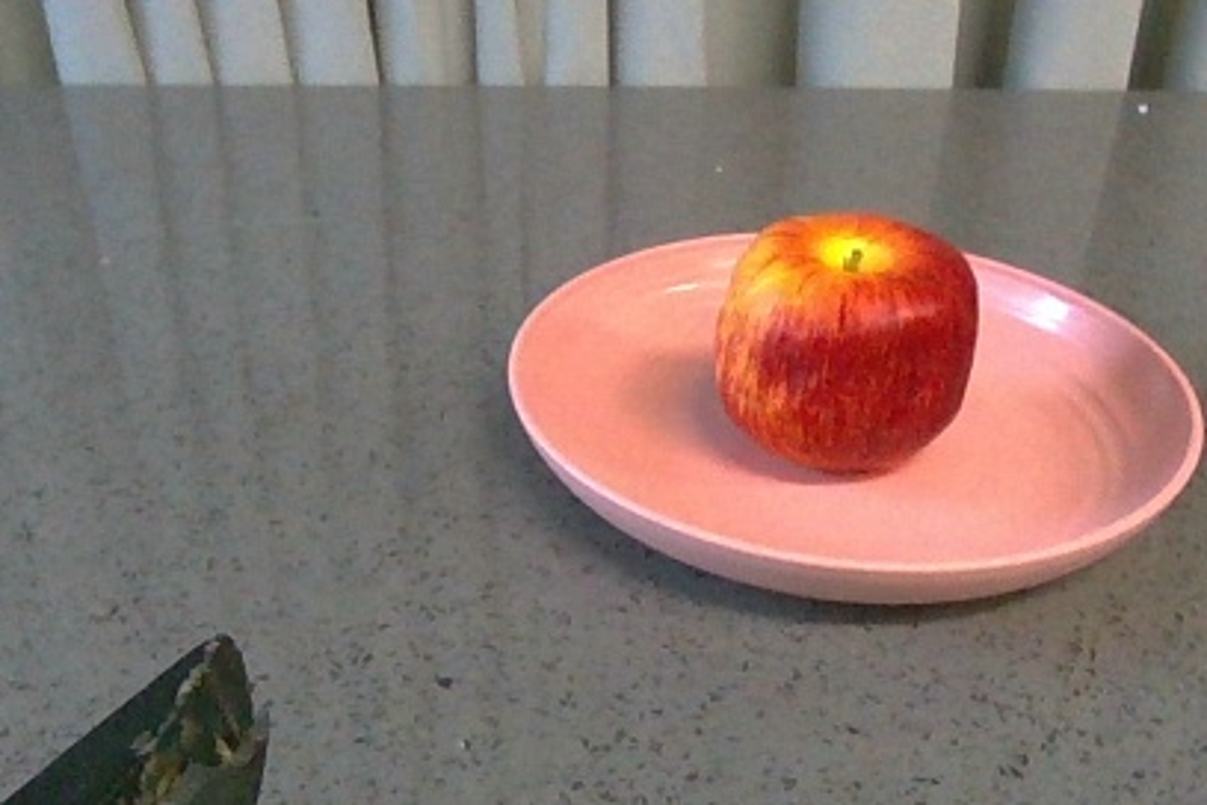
Along the horizontal axis of the image, is the apple left or right of the plate at pixel (1066,480)? Format: JSON
Answer: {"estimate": "left"}
Is the apple wider than what fits between fingers that open to 3 centimetres? Format: JSON
Answer: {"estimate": true}
The apple won't move. To reach it, does the plate at pixel (1066,480) go up or down in the image? Format: JSON
Answer: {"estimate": "up"}
